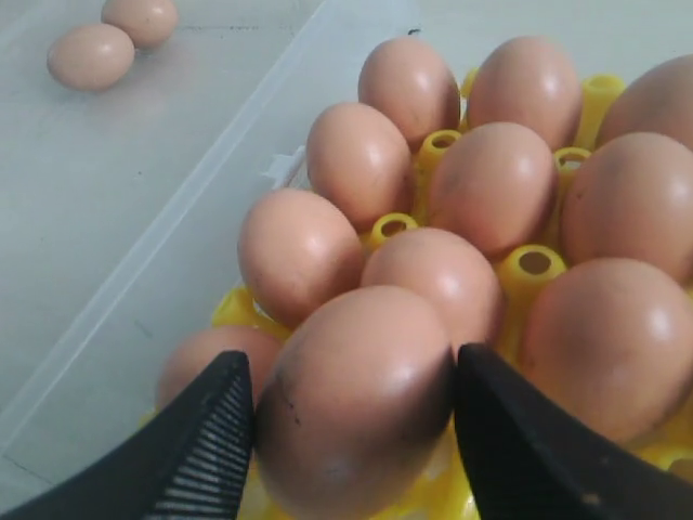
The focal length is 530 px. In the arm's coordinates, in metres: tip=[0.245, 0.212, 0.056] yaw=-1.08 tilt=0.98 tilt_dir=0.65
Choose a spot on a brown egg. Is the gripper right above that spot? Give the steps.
Brown egg: at (347, 434)
Where the gripper would land: (351, 389)
Gap right in the image ~ 0.001 m
Gap up in the image ~ -0.013 m
Image right, in the arm's axes = (cos(yaw), sin(yaw)) = (cos(-1.08), sin(-1.08)) = (0.471, -0.882)
Image up, in the arm's axes = (-sin(yaw), cos(yaw)) = (0.882, 0.471)
Move = gap right * image right + gap up * image up = 0.001 * (0.471, -0.882) + (-0.013) * (0.882, 0.471) = (-0.011, -0.007) m
Target = tip + move = (0.245, 0.212) + (-0.011, -0.007) = (0.234, 0.205) m
Length of the move = sqrt((-0.011)**2 + (-0.007)**2) = 0.013 m
Lined up (within 0.02 m)? 0.013 < 0.02, so yes
